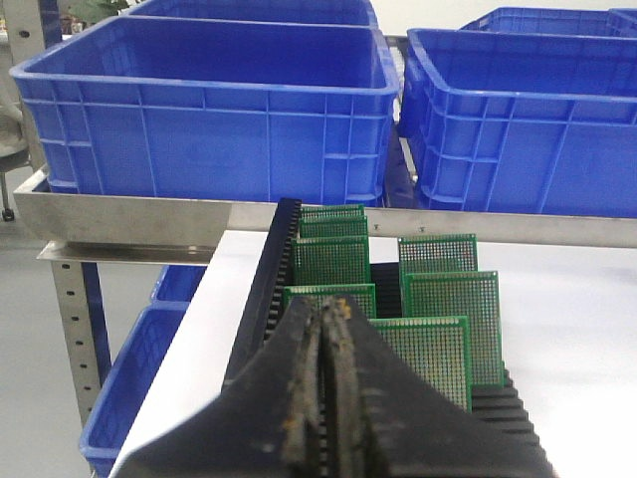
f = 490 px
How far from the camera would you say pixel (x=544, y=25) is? 166.9cm
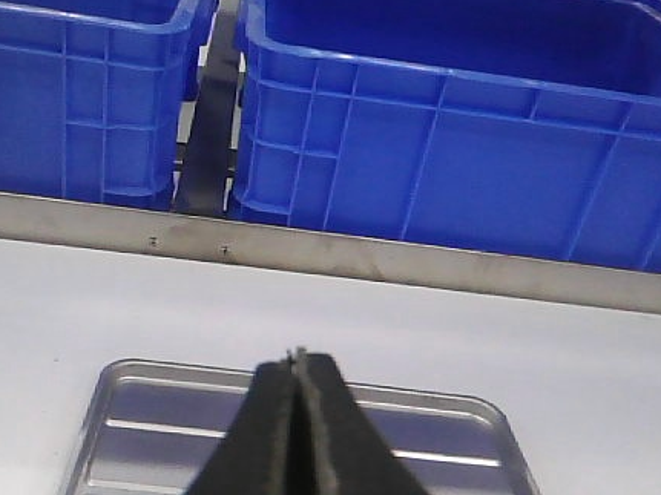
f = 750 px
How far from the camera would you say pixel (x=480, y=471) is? 42.4cm
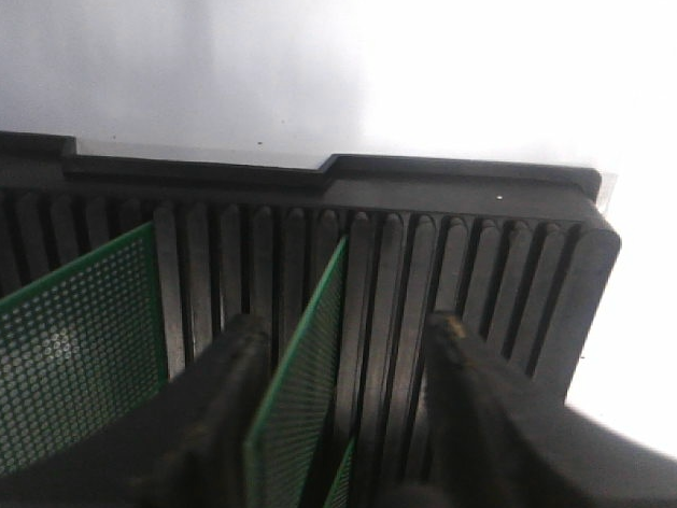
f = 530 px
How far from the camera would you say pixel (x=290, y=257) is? 15.5cm
